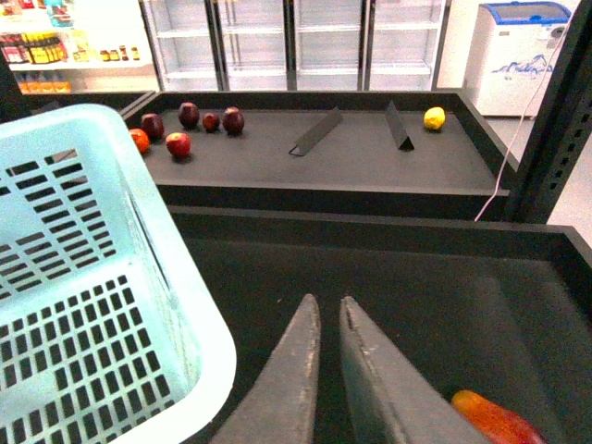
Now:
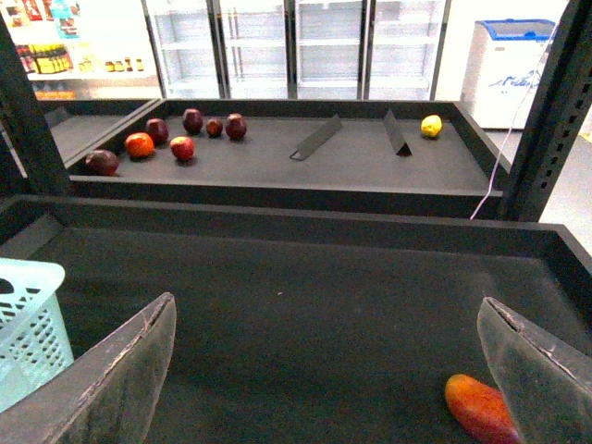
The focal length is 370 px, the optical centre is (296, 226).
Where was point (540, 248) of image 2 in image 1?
[547, 250]
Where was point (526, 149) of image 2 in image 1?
[536, 148]
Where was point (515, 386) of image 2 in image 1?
on the gripper
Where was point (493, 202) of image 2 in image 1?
[499, 201]
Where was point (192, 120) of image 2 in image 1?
[188, 115]
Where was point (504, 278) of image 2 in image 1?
[510, 283]
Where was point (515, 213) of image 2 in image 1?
[522, 212]
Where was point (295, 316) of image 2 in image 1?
hidden
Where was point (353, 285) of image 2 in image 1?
[354, 291]
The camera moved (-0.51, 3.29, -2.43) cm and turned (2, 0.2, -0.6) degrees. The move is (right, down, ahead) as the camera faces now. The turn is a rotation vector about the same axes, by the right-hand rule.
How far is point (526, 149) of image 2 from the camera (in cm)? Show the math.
Match in image 1: (536, 148)
Lens distortion: small
Without the rotation = (536, 148) rotated by (-2, -0.2, 0.6) degrees = (533, 164)
Shift in y = 164 − 149 = 15 px
Pixels from centre = 164 − 226 = -62 px
Depth = (focal length × move down − pixels from centre × move ahead) ÷ shift = (370 × 3.29 − (-62) × (-2.43)) ÷ 15 = (1217.3 − 150.66) ÷ 15 = 1066.64 ÷ 15 = 71.1 cm
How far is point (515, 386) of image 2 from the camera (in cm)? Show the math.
Match in image 1: it moves with the camera, so can't triangulate
Estimated depth ≈ 8.7 cm
